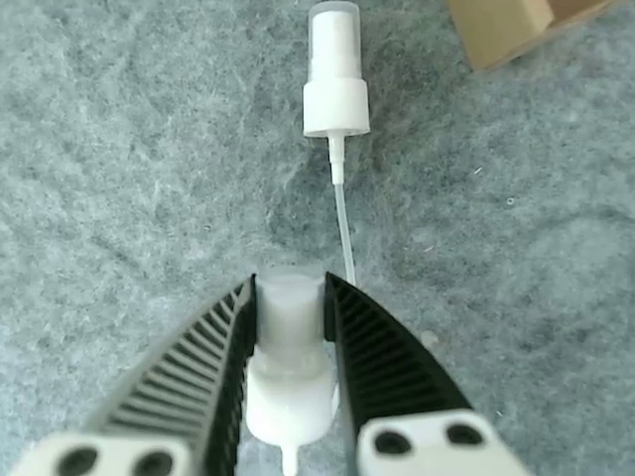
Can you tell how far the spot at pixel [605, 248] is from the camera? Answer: approx. 15.9 cm
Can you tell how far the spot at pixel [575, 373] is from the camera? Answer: approx. 16.8 cm
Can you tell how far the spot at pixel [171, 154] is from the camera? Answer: approx. 16.3 cm
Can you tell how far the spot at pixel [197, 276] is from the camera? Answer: approx. 17.0 cm
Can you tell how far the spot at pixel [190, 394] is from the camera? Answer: approx. 8.8 cm
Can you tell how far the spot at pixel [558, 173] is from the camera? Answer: approx. 15.5 cm
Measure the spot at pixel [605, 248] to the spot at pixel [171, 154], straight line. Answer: approx. 15.9 cm
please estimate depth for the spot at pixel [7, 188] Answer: approx. 16.9 cm
